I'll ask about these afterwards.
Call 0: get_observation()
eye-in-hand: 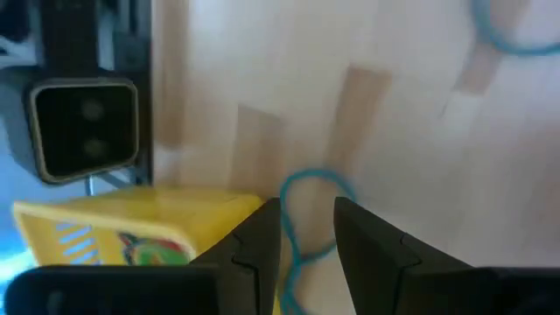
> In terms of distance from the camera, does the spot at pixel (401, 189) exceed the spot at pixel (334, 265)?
no
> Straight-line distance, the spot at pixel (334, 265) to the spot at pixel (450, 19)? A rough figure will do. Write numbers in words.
ten centimetres
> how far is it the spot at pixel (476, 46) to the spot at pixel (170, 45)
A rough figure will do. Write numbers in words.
twelve centimetres
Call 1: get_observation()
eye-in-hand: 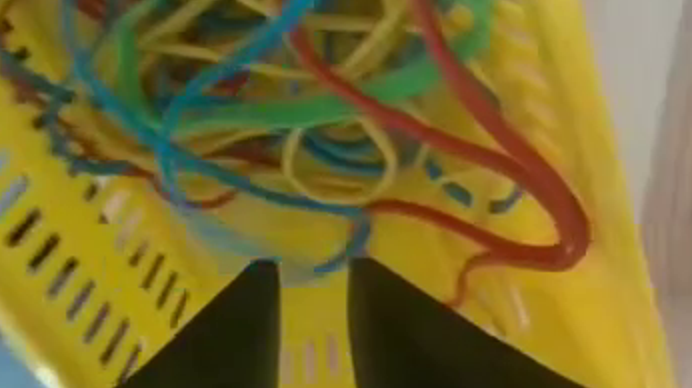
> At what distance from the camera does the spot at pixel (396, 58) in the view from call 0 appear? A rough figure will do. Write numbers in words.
nine centimetres
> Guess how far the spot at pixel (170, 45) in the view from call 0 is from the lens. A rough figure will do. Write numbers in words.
thirteen centimetres
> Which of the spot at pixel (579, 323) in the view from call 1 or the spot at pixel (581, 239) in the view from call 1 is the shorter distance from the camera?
the spot at pixel (581, 239) in the view from call 1
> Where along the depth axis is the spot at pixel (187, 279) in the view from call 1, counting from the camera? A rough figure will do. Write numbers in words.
eighteen centimetres
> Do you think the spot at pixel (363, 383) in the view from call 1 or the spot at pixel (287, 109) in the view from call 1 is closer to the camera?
the spot at pixel (363, 383) in the view from call 1
